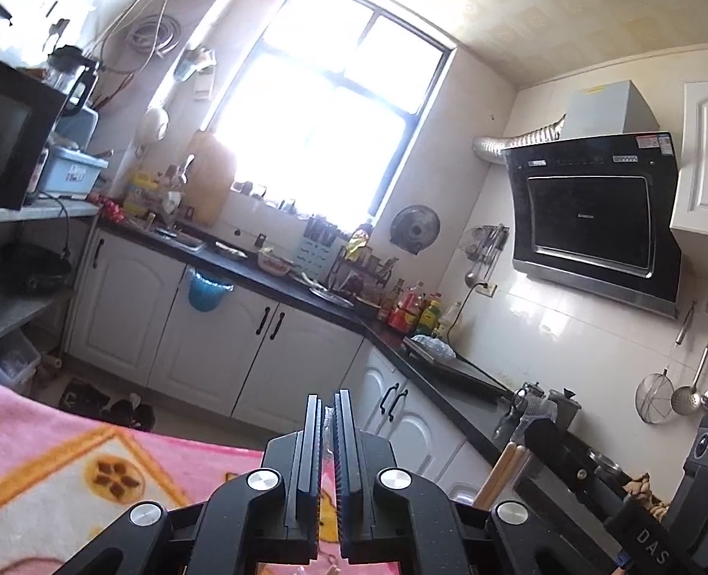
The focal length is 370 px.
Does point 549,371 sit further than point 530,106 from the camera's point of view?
No

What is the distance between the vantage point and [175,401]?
1.46 metres

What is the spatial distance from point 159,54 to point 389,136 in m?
1.43

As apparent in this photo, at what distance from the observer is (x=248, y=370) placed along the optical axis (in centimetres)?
152.3

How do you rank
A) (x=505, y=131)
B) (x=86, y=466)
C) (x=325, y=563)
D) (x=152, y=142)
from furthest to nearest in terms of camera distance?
1. (x=505, y=131)
2. (x=152, y=142)
3. (x=325, y=563)
4. (x=86, y=466)

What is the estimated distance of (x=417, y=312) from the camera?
1937mm

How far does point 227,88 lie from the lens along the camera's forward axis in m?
1.86

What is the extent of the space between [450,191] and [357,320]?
3.713ft

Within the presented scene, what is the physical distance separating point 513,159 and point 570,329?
777 mm

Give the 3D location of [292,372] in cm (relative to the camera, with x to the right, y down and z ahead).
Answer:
(-26.6, 37.1, 158.4)

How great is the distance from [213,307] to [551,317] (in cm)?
140.4

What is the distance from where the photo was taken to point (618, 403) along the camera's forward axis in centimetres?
100.1

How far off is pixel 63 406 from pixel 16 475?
1114 mm

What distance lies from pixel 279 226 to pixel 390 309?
75.3cm

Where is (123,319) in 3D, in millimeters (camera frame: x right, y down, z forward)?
(-942, 114, 1323)

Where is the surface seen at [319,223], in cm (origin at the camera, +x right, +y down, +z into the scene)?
(-18.8, -35.7, 206.9)

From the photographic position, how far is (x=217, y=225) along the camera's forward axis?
6.264ft

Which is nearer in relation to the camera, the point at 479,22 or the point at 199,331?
the point at 199,331

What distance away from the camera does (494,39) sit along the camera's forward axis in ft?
6.25

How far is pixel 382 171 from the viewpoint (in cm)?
223.6

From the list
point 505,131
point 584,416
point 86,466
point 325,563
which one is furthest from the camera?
point 505,131

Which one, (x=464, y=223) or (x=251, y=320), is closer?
(x=251, y=320)

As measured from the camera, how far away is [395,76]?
2184mm
